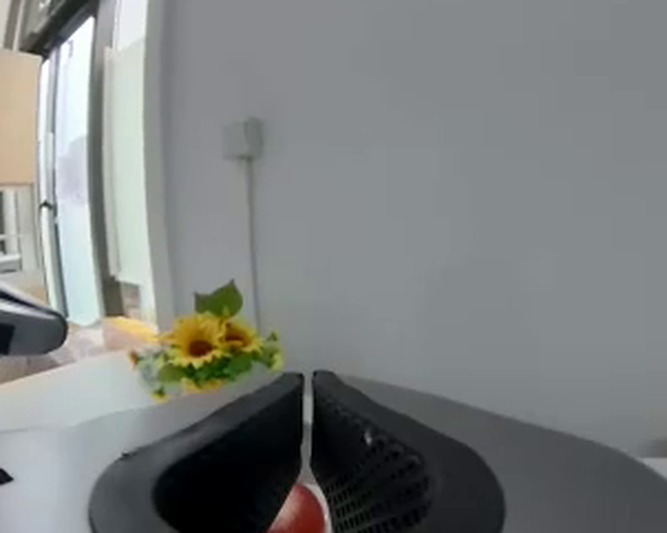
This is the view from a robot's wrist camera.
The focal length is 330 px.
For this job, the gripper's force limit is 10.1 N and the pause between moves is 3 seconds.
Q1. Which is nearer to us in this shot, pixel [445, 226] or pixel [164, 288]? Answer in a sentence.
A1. Pixel [445, 226] is nearer the lens.

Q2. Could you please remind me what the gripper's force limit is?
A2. 10.1 N

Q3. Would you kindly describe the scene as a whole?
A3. A black two-fingered gripper reaches over a grey and white surface, with a rounded red object partly visible behind its fingers. Yellow sunflowers with green leaves stand in front of a plain pale wall that has a small white box and a cable on it. Bright light comes in through tall glass panes on the left.

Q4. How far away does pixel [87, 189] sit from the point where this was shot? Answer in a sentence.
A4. Pixel [87, 189] sits about 1457 millimeters away.

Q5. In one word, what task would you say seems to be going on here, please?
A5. Grasping

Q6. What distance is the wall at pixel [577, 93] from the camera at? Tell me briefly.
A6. About 410 millimeters from the camera.

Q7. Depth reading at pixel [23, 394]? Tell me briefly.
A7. Around 497 millimeters.

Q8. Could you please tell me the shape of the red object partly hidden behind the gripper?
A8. It looks rounded.

